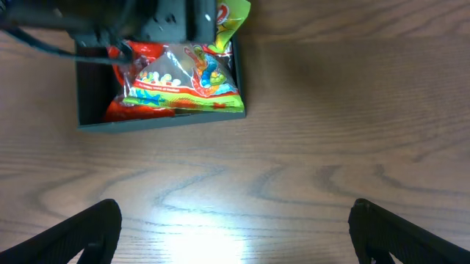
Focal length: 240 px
1. Which direction, left or right, aligns the end effector with the box seen at (97, 81)?
[A] left [B] right
A
2. how far till the fingertips are even with the box seen at (97, 81)
[A] 9.4 centimetres [B] 15.2 centimetres [C] 24.5 centimetres
C
